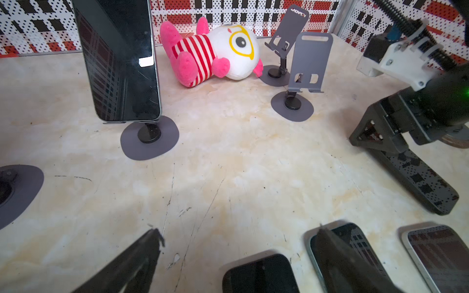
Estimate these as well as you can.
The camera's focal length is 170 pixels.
Looking down the gripper's axis, the fingertips are behind the grey sheet-metal phone stand at pixel 276,75 by 34.5 cm.
Straight-line range from the fingertips to the plush toy: 31.0 cm.
The sideways and vertical offset from the gripper's axis to the grey sheet-metal phone stand at pixel 276,75 is 9.3 cm to the right and 5.0 cm up.
